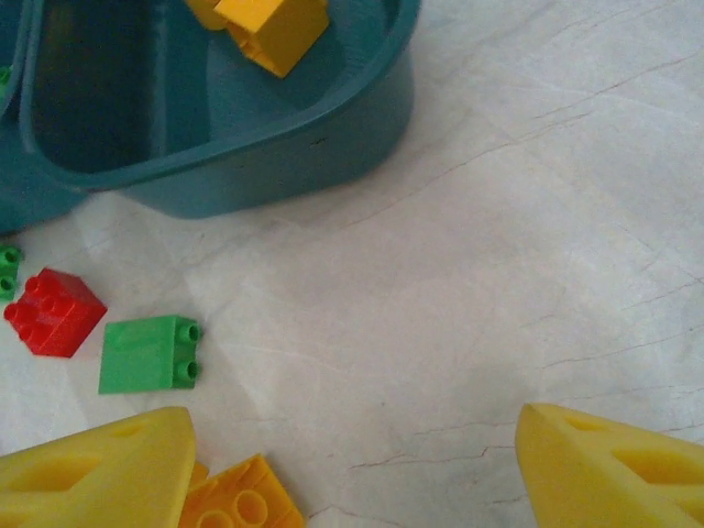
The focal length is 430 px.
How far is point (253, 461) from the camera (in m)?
0.16
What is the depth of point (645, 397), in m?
0.14
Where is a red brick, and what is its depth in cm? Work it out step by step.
Position in the image: (53, 311)
Edges: (27, 346), (80, 279)
Apparent span = √((80 − 27)² + (346 − 279)²) = 85 px
Real span ≈ 3.9 cm
Depth = focal length × real span / apparent span = 430 × 3.9 / 85 = 19.7 cm
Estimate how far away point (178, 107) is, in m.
0.24
